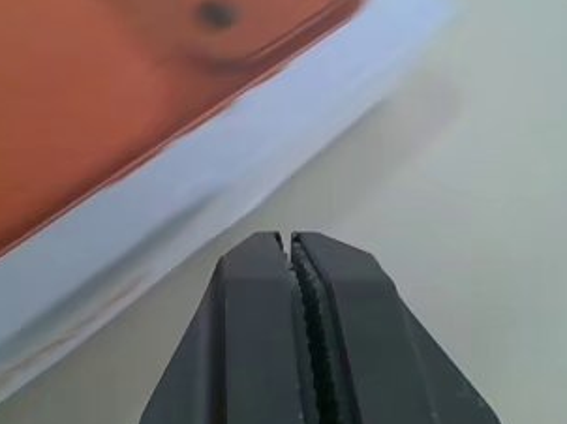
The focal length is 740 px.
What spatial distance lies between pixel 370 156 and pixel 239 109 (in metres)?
0.042

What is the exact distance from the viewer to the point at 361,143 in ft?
0.511

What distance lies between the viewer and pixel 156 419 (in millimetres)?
65

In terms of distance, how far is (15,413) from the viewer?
0.348ft

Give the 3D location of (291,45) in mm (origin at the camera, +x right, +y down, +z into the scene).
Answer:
(1, -29, 130)

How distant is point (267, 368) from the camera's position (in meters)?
0.067

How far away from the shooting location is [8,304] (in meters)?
0.099

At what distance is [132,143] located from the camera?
0.366 ft

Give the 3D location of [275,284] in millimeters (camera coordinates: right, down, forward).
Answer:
(-1, 8, 79)

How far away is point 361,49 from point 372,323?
3.05 inches

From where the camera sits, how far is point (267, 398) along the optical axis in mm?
64

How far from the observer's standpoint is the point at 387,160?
15.6cm

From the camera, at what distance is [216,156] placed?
117 millimetres

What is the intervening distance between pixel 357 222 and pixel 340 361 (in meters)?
0.077

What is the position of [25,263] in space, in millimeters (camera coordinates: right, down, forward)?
(-36, 7, 101)

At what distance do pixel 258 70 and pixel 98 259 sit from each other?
43 mm
